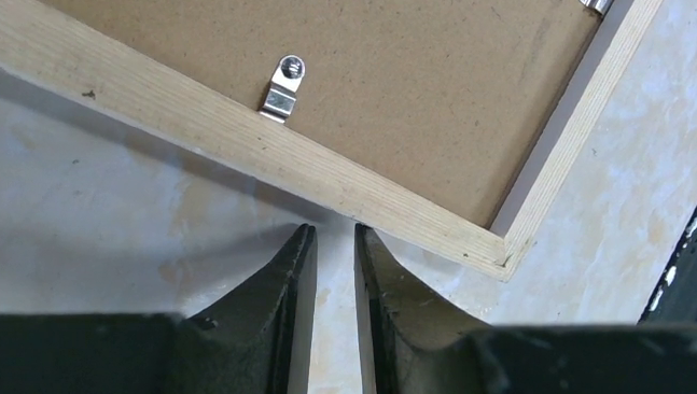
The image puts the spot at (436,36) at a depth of 15.0 cm.
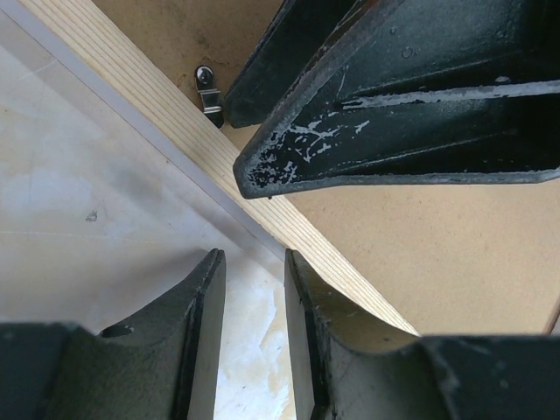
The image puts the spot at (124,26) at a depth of 11.6 cm.
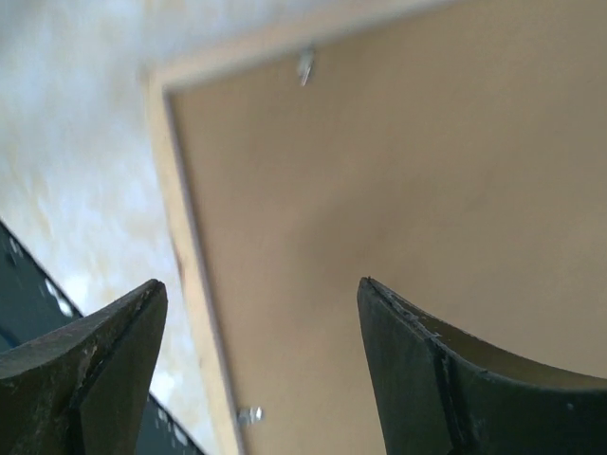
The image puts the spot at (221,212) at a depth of 25.9 cm.
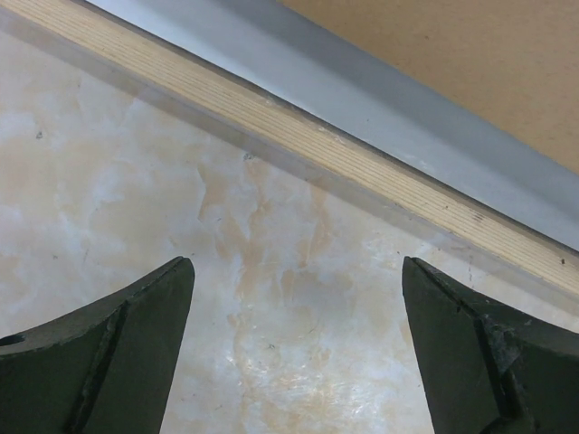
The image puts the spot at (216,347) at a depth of 20.9 cm.
